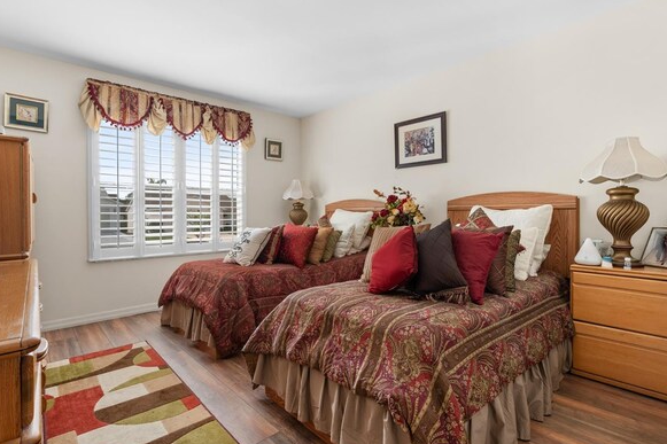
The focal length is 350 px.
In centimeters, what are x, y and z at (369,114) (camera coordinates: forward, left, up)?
(427, -44, 133)

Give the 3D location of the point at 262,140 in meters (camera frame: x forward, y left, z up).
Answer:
(4.83, 0.99, 1.13)

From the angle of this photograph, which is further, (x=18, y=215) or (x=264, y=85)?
(x=264, y=85)

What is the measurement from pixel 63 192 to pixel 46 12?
5.23ft

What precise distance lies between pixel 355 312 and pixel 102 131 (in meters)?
3.44

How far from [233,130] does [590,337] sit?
162 inches

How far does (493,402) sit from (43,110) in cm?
424

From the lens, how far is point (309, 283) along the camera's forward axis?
3.13 meters

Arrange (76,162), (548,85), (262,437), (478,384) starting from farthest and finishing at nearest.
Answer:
(76,162), (548,85), (262,437), (478,384)

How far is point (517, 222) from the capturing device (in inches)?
104

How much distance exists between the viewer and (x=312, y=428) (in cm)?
173

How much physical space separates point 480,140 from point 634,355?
2.00 meters

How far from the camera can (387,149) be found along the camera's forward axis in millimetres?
4064

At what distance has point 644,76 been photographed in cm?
236

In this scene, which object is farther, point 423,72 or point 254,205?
point 254,205

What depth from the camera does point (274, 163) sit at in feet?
16.4

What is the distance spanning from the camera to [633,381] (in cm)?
204

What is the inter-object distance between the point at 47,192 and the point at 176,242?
1269 mm

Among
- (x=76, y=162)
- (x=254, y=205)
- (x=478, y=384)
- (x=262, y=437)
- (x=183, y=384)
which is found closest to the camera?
(x=478, y=384)

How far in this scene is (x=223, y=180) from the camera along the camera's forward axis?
14.6 feet

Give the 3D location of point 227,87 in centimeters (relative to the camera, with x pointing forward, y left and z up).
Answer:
(400, 121, 154)

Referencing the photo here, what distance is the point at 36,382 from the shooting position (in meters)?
0.86

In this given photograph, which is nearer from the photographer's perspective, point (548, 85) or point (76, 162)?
point (548, 85)
